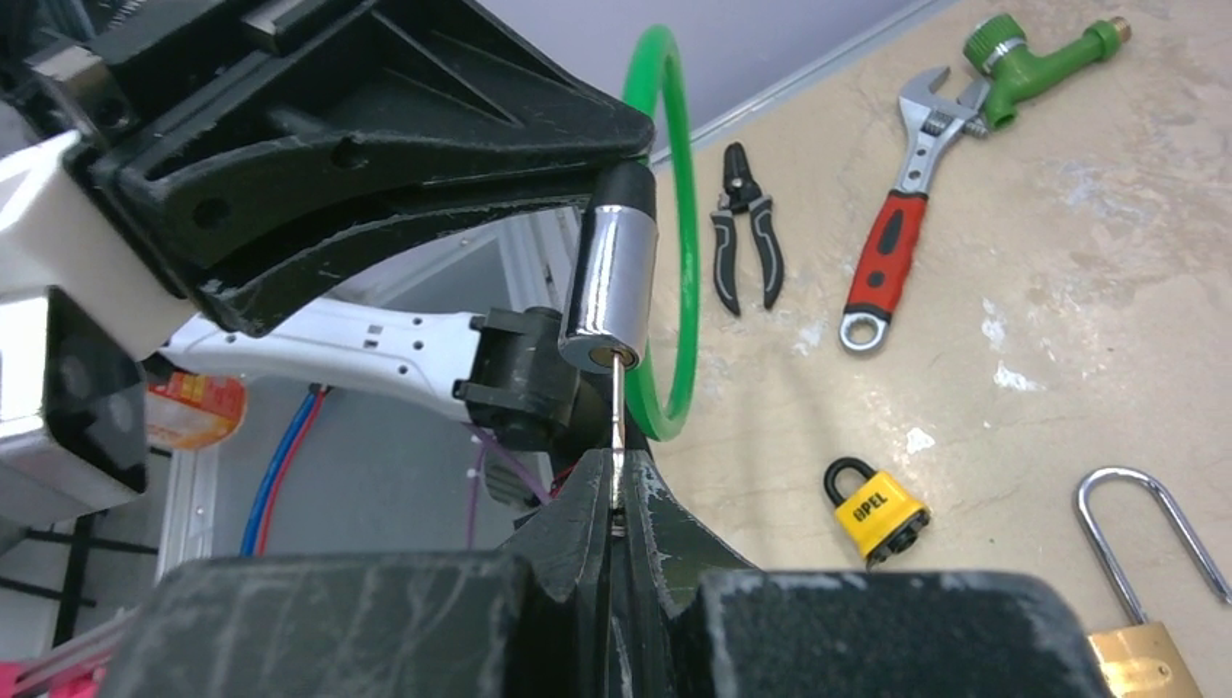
1. To stretch a string straight from the camera to one object, which needs the longer string, the red-handled adjustable wrench at (939, 117) or the brass padlock at (1144, 668)?
the red-handled adjustable wrench
2. Exchanging the brass padlock at (1144, 668) with the red-handled adjustable wrench at (939, 117), does the brass padlock at (1144, 668) travel toward the image's right or left side?
left
3. From the camera's view, a person staring at the brass padlock at (1144, 668) hears 'look at the lock at (884, 516)'. Which way do they turn, left or right?
left
4. If you ran a tape measure from the lens to each object, which of the cylinder at (605, 323) or the lock at (884, 516) would give the smaller reading?
the cylinder
5. A robot must accept the correct claim about distance to the camera. Which does it accept: the cylinder at (605, 323) is nearer or the green plastic hose fitting at (1024, 73) is nearer?
the cylinder is nearer
6. If the green plastic hose fitting at (1024, 73) and the brass padlock at (1144, 668) swapped places, would the green plastic hose fitting at (1024, 73) look smaller to the camera afterward?
no
